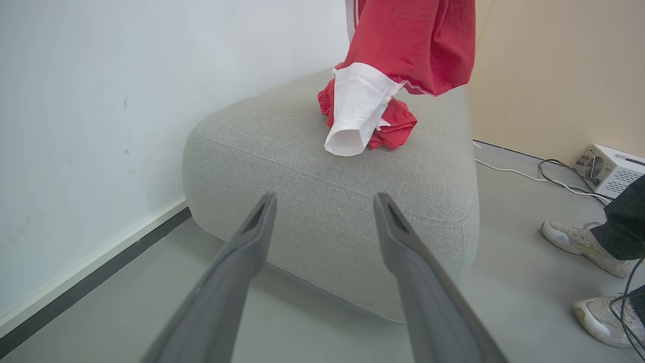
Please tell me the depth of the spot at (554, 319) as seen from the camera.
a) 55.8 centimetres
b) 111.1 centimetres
a
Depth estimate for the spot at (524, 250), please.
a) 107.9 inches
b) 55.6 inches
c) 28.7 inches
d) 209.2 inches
c
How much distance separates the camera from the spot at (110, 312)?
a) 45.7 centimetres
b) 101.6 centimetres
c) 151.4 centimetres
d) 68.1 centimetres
a
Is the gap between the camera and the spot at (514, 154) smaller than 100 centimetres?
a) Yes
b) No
b
